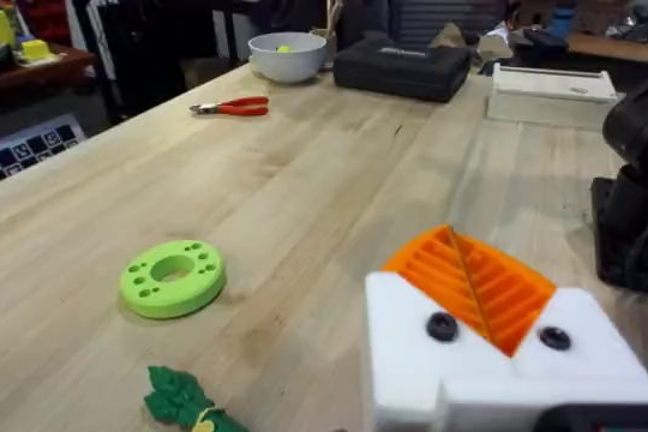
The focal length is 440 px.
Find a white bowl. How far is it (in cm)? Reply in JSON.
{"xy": [288, 54], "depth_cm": 80.1}
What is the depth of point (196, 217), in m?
0.497
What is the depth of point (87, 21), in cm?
222.7
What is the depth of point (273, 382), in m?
0.326
